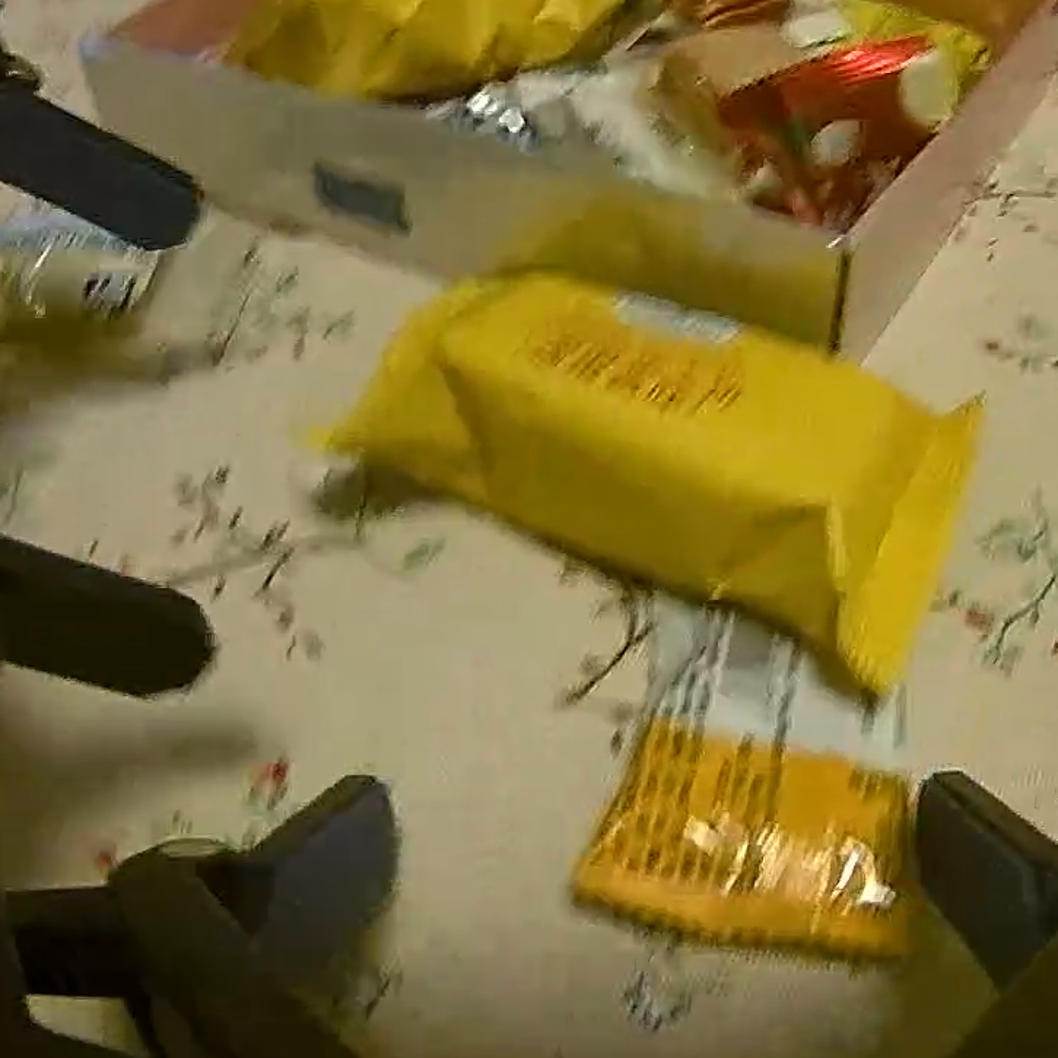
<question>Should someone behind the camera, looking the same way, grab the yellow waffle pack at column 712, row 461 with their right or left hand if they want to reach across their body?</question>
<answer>left</answer>
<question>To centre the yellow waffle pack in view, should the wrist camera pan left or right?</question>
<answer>right</answer>
